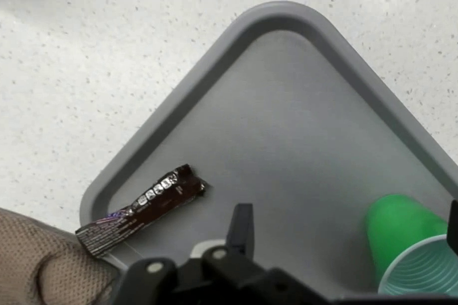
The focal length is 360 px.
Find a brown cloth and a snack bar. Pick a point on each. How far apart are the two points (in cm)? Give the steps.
Brown cloth: pixel (25, 264), depth ≈ 31.7 cm
Snack bar: pixel (147, 209), depth ≈ 32.4 cm
Offset in the image plane ≈ 11.5 cm
Depth offset = 32.4 - 31.7 = 0.7 cm
Distance = √(offset in the image plane² + depth offset²) = √(11.5² + 0.7²) = 11.5 cm
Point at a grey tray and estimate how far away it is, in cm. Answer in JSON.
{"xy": [280, 129], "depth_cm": 33.1}
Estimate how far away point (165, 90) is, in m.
0.32
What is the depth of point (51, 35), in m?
0.31
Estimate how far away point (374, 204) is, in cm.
34.7
